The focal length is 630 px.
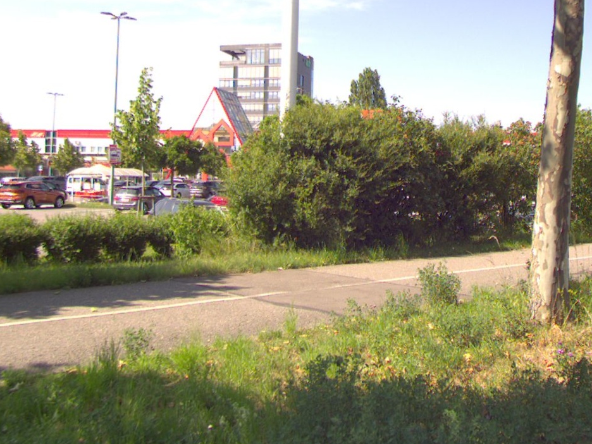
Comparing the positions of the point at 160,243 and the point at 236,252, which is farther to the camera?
the point at 160,243

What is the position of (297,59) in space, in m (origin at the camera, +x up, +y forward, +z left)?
(8.91, 35.48, -0.13)

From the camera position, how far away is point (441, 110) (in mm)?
16681

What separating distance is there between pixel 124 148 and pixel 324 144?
25.9ft

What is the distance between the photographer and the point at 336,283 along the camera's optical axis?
9.25 metres

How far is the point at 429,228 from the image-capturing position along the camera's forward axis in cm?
1656

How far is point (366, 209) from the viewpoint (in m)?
13.5

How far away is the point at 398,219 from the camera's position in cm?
1373

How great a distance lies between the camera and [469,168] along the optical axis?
15.4 m

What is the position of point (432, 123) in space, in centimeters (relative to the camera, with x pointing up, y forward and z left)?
(241, 1562, -346)

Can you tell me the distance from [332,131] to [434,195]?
3.06m

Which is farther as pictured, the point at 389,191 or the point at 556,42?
the point at 389,191

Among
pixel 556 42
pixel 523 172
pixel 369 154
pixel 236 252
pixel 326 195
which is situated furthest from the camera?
pixel 523 172

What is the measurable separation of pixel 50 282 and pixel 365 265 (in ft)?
17.2

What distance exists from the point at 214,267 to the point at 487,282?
14.2 ft

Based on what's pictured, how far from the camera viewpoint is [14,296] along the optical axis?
8068 millimetres

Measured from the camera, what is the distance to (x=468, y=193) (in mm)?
15764

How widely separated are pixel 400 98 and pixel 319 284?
6.98 m

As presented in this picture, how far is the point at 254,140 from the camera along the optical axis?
1233 centimetres

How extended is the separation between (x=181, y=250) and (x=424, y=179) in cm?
555

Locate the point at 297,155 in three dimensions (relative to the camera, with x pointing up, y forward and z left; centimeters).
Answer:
(132, 1288, -5)

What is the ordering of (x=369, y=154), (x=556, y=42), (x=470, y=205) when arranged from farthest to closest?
(x=470, y=205) → (x=369, y=154) → (x=556, y=42)

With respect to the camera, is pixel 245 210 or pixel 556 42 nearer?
pixel 556 42
